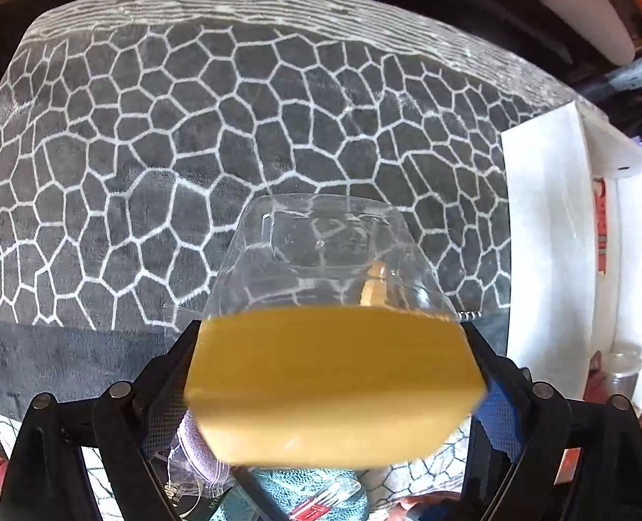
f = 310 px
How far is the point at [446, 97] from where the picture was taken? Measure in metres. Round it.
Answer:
0.24 m
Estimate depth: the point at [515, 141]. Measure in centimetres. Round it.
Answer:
24 cm
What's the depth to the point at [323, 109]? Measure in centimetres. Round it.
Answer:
21 cm
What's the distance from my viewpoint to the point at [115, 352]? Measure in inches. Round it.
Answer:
7 in
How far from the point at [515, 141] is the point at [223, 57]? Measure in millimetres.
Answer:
268 mm
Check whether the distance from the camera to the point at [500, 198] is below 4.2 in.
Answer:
no
